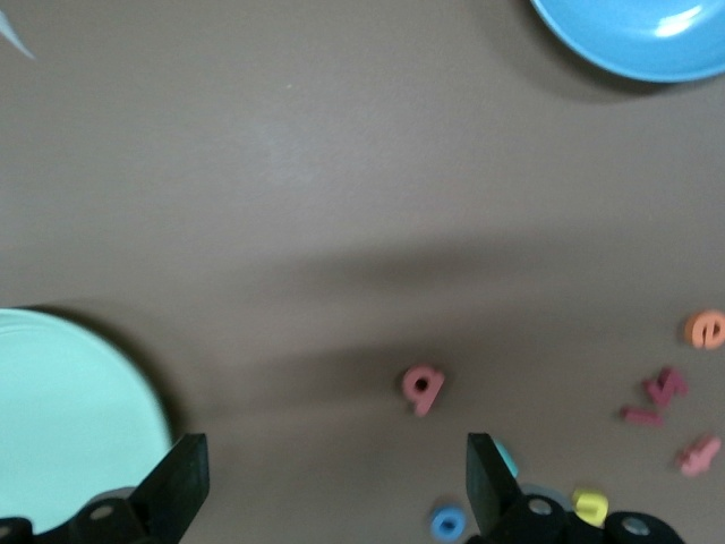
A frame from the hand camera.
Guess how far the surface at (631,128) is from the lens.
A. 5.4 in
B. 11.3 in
B
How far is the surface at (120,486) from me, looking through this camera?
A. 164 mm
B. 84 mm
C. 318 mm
C
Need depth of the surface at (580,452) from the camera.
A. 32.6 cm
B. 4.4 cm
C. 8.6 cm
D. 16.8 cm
A
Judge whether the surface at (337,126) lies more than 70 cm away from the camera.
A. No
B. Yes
A
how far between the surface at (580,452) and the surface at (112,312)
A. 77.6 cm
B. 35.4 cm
B
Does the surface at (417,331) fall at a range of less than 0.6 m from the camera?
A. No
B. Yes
B
